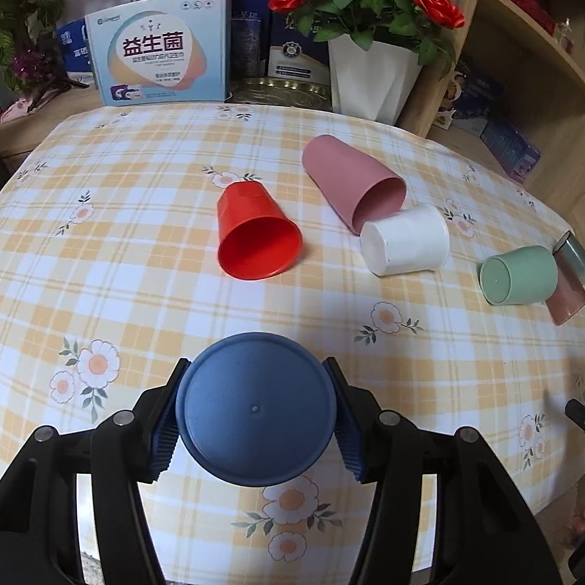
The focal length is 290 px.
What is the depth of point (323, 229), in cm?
27.4
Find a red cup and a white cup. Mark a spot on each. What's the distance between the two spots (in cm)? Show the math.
Red cup: at (258, 241), depth ≈ 25.0 cm
White cup: at (409, 241), depth ≈ 21.2 cm
Gap in the image plane ≈ 12.5 cm
Depth gap = 25.0 − 21.2 = 3.8 cm
Total distance = √(gap in the image plane² + depth gap²) = √(12.5² + 3.8²) = 13.1 cm
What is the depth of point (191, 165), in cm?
31.6
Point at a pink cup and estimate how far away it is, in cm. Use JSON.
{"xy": [362, 190], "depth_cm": 22.2}
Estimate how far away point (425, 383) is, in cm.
20.1
